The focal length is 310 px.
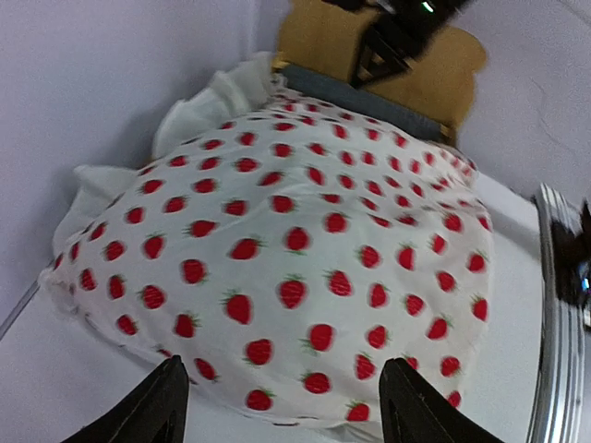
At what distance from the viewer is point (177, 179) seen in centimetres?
24.5

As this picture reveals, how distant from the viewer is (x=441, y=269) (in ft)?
0.712

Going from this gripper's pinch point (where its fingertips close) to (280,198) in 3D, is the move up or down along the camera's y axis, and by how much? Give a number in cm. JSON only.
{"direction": "up", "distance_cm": 6.5}

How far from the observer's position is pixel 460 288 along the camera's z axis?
0.684ft

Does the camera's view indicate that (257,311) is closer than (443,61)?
Yes

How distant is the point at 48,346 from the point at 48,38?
14.47 inches

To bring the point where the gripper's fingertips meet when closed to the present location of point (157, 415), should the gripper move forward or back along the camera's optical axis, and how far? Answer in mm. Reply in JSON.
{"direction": "back", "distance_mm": 27}

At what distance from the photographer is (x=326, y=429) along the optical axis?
0.954ft

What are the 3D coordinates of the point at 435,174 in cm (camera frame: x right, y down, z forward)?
(17.7, -4.9, 34.4)

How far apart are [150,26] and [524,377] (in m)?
0.759

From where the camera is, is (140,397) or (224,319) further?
(224,319)

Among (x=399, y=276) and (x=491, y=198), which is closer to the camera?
(x=399, y=276)

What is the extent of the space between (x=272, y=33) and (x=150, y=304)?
0.655 metres

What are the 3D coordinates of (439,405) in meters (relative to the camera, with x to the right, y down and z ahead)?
(0.038, 0.047, 0.062)

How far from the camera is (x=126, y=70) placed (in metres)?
0.377

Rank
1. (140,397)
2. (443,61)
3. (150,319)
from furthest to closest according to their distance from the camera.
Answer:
(443,61), (150,319), (140,397)

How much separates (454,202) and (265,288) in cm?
24.2

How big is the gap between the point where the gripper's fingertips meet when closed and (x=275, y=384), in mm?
86

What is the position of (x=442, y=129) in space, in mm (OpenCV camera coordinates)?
(286, -159, 515)

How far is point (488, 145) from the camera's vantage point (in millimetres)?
568

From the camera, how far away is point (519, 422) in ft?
0.955

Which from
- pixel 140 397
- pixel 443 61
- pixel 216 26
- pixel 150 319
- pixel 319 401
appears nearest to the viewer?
pixel 140 397

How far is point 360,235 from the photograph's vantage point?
209 millimetres

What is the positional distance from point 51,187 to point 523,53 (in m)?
0.793

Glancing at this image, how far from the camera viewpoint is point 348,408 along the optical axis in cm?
16.5

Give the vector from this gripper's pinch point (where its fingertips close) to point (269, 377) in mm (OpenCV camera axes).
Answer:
(-10, 41, 74)

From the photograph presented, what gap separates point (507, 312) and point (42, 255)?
2.327ft
